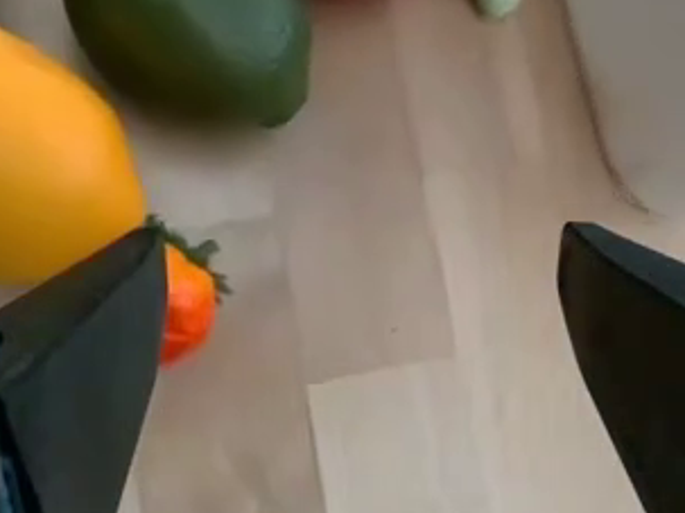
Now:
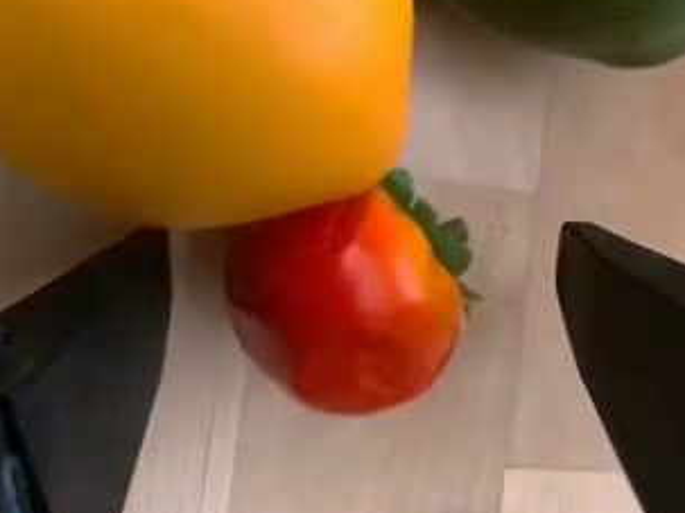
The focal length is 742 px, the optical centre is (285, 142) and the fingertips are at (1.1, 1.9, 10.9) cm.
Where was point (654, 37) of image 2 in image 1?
[268, 109]
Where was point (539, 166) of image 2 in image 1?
[272, 196]
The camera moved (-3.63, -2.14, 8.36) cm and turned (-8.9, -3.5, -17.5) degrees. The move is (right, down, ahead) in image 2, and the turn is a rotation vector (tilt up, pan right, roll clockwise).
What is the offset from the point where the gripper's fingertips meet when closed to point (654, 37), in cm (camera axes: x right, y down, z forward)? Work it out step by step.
Match in image 1: (268, 109)
Lens distortion: small
With the camera's turn undone = (268, 109) rotated by (8.9, 3.5, 17.5) degrees = (342, -3)
Shift in x = 342 - 654 = -312 px
Pixels from centre = 342 - 285 = 57 px
Depth = (focal length * move right - pixels from centre * move ahead) / shift = (742 * (-3.63) - 57 * 8.36) / (-312) = (-2693.46 - 476.52) / (-312) = -3169.98 / (-312) = 10.2 cm
Right of the camera = (x - centre x) * depth / focal length = (654 - 285) * 10.2 / 742 = 5.1 cm
Down from the camera = (y - centre y) * depth / focal length = (37 - 142) * 10.2 / 742 = -1.4 cm
From the fingertips = (right, down, depth) - fingertips = (5.1, -1.4, 10.2) - (1.1, 1.9, 10.9) = (4.0, -3.3, -0.7) cm
If I closed now, would that point be between the fingertips? no
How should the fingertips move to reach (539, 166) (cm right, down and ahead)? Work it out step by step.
Match in image 1: (272, 196)
Lens distortion: small
With the camera's turn undone = (272, 196) rotated by (8.9, 3.5, 17.5) degrees = (319, 83)
Shift in x = 319 - 539 = -220 px
Pixels from centre = 319 - 285 = 34 px
Depth = (focal length * move right - pixels from centre * move ahead) / shift = (742 * (-3.63) - 34 * 8.36) / (-220) = (-2693.46 - 284.24) / (-220) = -2977.7 / (-220) = 13.5 cm
Right of the camera = (x - centre x) * depth / focal length = (539 - 285) * 13.5 / 742 = 4.6 cm
Down from the camera = (y - centre y) * depth / focal length = (166 - 142) * 13.5 / 742 = 0.4 cm
From the fingertips = (right, down, depth) - fingertips = (4.6, 0.4, 13.5) - (1.1, 1.9, 10.9) = (3.5, -1.5, 2.6) cm
If I closed now, would that point be between the fingertips? no
